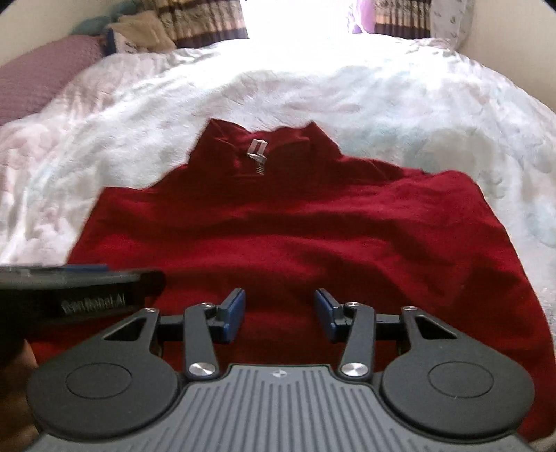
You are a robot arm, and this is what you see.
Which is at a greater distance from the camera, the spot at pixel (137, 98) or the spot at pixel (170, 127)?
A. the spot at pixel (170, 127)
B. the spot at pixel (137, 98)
B
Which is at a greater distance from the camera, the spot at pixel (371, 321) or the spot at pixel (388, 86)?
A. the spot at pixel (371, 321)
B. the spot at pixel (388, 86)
B
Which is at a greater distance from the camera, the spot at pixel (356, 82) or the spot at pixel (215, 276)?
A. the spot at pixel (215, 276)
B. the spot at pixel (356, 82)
B
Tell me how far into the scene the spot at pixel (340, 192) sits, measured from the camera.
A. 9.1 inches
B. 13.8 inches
A
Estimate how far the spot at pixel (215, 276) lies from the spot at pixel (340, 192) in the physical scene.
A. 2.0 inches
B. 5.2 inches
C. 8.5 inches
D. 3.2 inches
B
